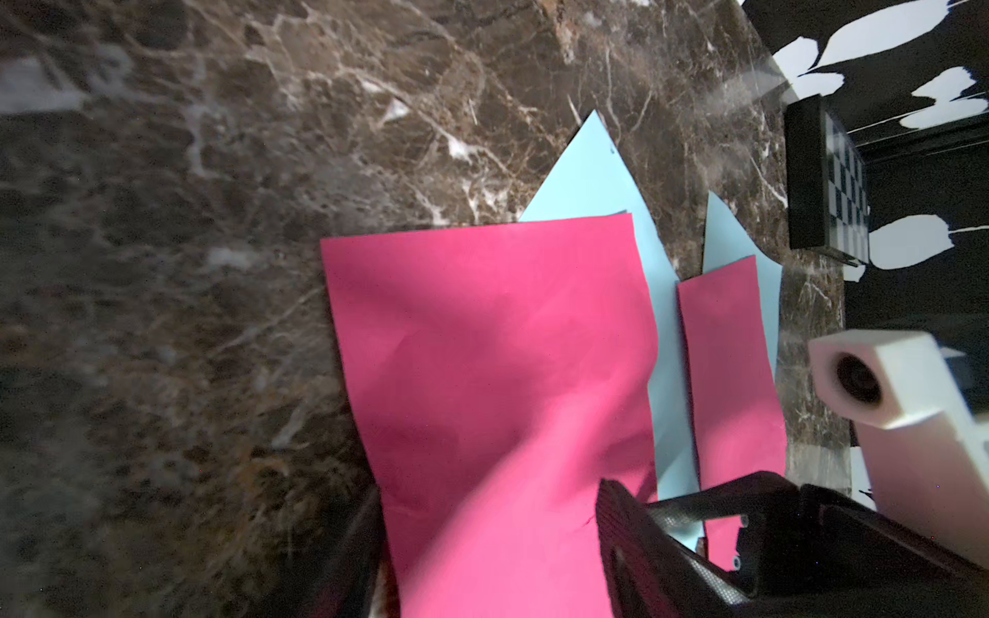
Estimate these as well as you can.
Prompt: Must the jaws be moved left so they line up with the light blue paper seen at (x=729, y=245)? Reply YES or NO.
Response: NO

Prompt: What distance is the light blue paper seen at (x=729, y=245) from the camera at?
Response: Around 25.8 cm

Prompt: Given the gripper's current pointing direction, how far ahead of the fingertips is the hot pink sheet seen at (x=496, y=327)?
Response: Around 4.5 cm

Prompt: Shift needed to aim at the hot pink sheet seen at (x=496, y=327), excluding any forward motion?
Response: Right: 0.4 cm; up: 2.4 cm

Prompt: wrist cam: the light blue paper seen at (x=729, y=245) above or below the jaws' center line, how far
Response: Up: 0.5 cm

